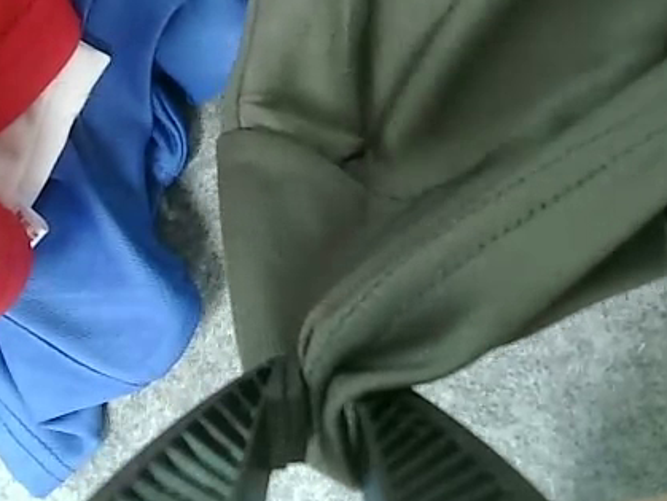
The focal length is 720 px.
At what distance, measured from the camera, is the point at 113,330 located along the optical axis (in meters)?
0.219

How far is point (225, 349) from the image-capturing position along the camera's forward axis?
241 mm

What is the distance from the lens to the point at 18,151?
19.9cm

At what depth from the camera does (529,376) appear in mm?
215

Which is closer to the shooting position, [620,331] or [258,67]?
[258,67]

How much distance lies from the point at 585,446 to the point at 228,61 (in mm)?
151

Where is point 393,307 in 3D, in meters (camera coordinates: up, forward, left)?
(-0.010, 0.128, -0.011)

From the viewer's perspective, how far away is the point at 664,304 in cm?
20.4

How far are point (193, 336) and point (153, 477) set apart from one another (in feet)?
0.483

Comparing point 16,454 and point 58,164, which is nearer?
point 58,164

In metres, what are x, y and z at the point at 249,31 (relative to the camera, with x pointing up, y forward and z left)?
(0.057, 0.187, 0.022)

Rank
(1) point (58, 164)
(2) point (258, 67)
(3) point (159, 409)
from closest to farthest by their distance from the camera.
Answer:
(2) point (258, 67) → (1) point (58, 164) → (3) point (159, 409)

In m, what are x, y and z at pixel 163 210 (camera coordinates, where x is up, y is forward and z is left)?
(0.013, 0.239, 0.056)

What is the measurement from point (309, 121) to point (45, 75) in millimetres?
70

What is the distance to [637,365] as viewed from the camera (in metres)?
0.208

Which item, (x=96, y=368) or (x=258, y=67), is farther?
(x=96, y=368)

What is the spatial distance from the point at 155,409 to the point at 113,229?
7.5 centimetres

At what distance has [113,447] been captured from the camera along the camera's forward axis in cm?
25.6

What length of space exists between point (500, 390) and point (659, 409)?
46 mm

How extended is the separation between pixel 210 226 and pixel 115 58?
0.061 metres

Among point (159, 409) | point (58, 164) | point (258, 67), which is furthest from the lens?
point (159, 409)

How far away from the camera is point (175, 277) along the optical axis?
21.7cm

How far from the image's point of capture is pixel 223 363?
24.1cm
